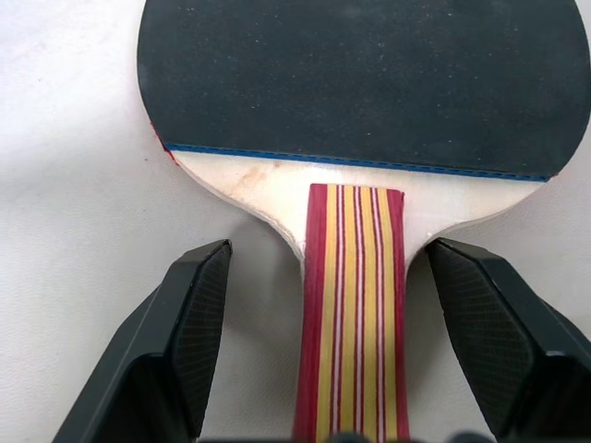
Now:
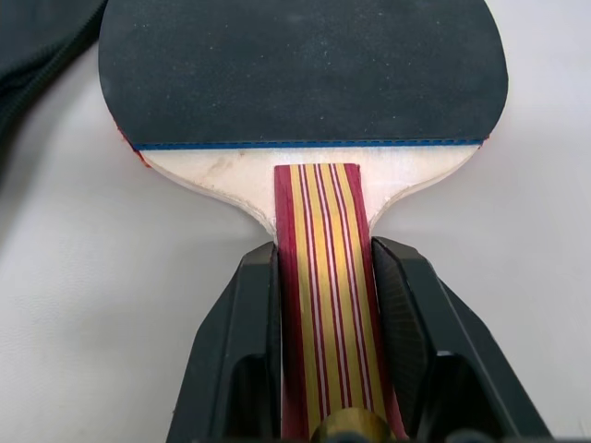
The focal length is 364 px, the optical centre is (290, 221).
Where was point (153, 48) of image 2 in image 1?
moved
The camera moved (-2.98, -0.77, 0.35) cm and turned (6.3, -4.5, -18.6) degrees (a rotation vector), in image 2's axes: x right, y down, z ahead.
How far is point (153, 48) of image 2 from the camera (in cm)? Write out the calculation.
Match in image 1: it moved, so can't triangulate
Estimated depth: about 11.5 cm
